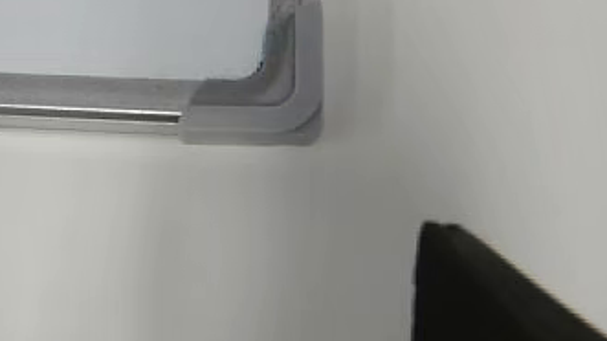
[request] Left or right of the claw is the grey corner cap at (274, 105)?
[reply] right
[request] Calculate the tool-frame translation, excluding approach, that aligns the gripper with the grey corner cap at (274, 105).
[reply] right by 0.034 meters, down by 0.043 meters
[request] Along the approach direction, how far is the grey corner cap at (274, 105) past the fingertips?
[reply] 0.154 meters
